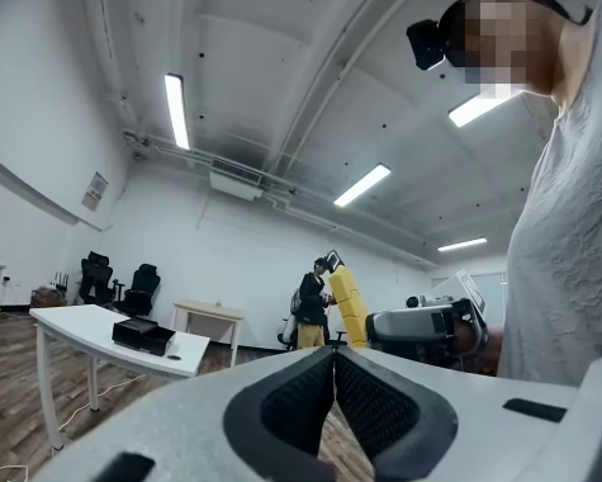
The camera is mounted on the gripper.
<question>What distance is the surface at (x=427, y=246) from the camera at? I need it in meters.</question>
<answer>5.074</answer>
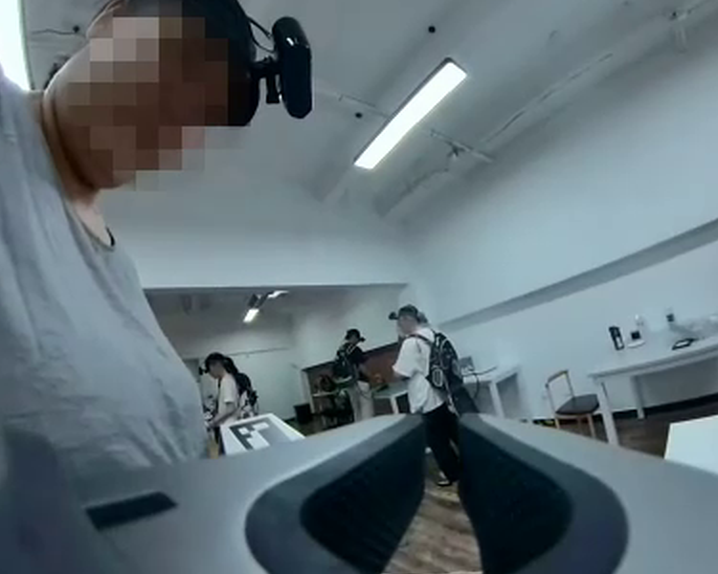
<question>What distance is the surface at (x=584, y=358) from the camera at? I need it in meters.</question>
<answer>2.089</answer>
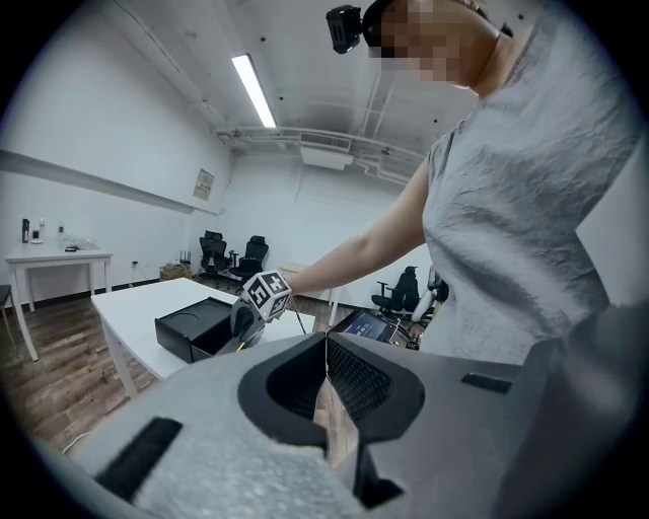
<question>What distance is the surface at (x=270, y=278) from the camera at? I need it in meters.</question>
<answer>0.319</answer>
